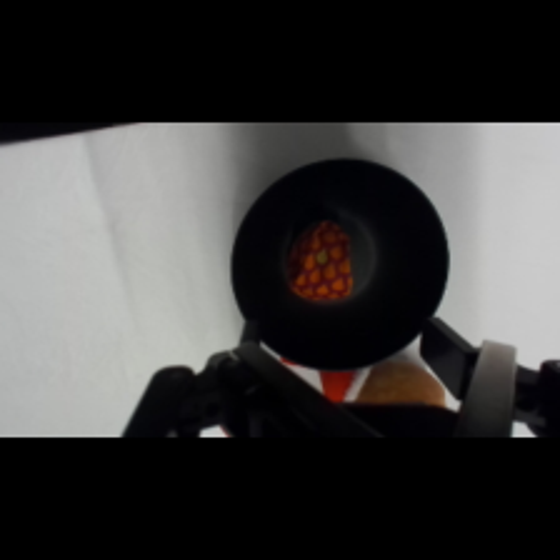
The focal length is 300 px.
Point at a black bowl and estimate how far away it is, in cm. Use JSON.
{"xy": [398, 256], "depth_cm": 28.8}
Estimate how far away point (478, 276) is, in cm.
30.7
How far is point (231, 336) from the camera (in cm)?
32.0
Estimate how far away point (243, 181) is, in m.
0.285
